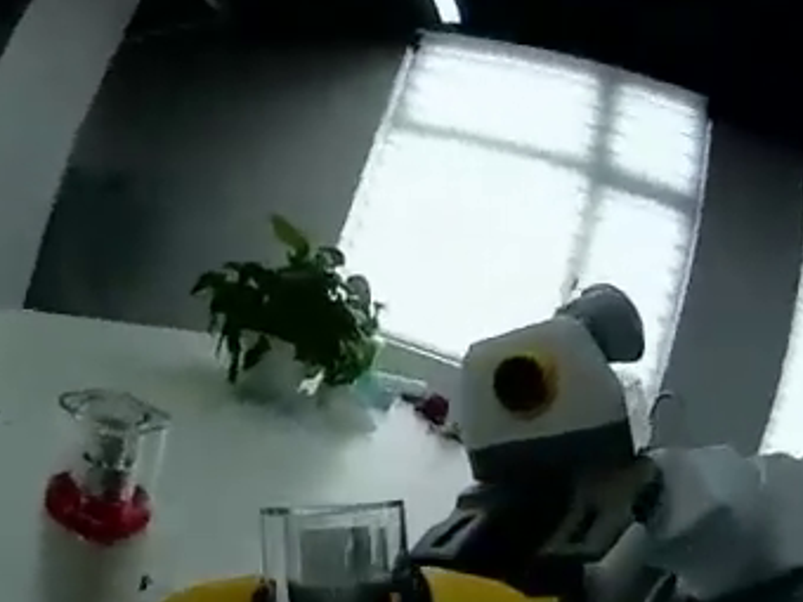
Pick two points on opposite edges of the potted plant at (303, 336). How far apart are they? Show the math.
Physical size: about 32.1 cm
Endpoints: (243, 263), (342, 383)
Apparent size = sqrt((342 - 243)^2 + (383 - 263)^2) = 156 px
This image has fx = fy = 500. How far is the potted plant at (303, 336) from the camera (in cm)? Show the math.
Distance from the camera = focal length * physical size / apparent size = 500 * 32.1 / 156 = 102.9 cm
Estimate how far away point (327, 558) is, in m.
0.094
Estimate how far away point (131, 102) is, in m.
3.218
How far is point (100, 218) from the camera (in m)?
3.167
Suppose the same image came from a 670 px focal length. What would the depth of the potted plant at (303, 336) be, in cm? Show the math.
Distance from the camera = focal length * physical size / apparent size = 670 * 32.1 / 156 = 137.9 cm
